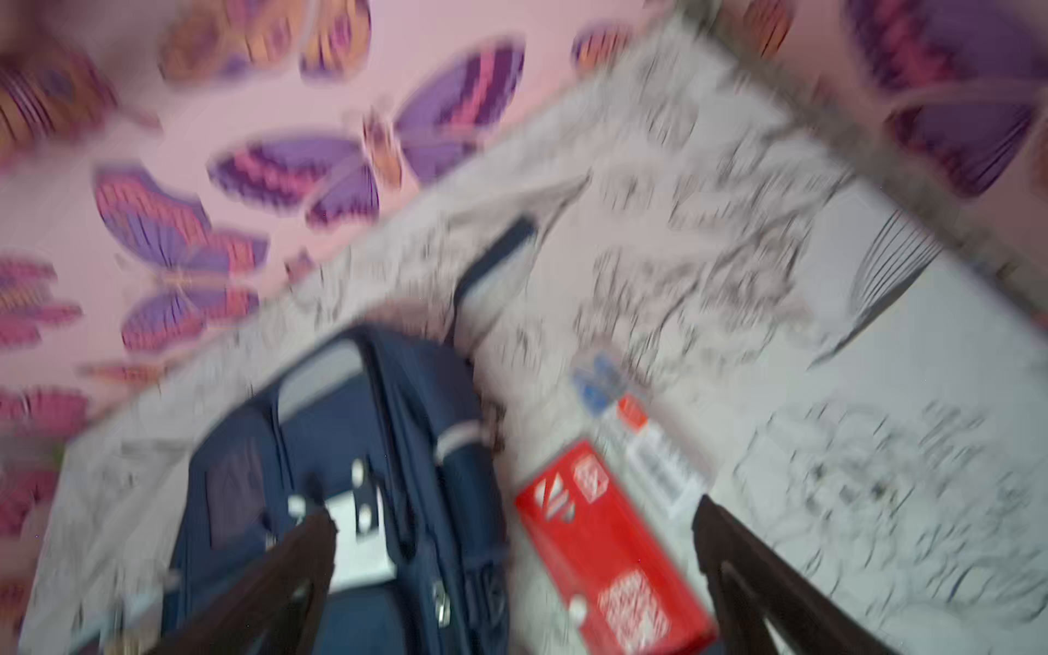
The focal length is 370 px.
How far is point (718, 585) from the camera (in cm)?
8.7
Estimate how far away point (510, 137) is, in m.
0.47
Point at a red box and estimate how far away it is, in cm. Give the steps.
Position in the image: (635, 610)
Opposite edges: (562, 600), (652, 537)
Apparent span = sqrt((652 - 562)^2 + (600 - 537)^2) = 110 px
Physical span ≈ 7.8 cm
Depth = focal length * physical span / apparent span = 370 * 7.8 / 110 = 26.2 cm
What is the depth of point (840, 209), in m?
0.29
